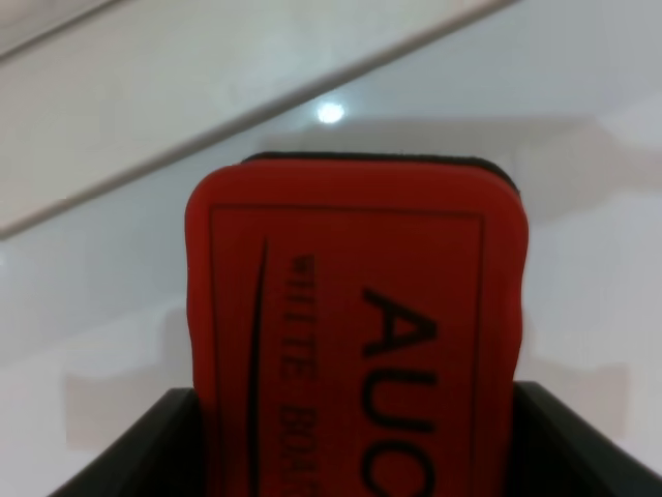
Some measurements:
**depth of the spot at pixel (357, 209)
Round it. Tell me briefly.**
Maybe 0.09 meters.

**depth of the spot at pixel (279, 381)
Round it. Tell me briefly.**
Maybe 0.10 meters.

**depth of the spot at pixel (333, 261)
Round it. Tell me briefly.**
Maybe 0.10 meters.

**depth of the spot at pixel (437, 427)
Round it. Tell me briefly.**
Maybe 0.10 meters.

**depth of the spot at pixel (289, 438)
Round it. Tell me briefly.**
Maybe 0.10 meters.

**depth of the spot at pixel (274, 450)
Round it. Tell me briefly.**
Maybe 0.10 meters.

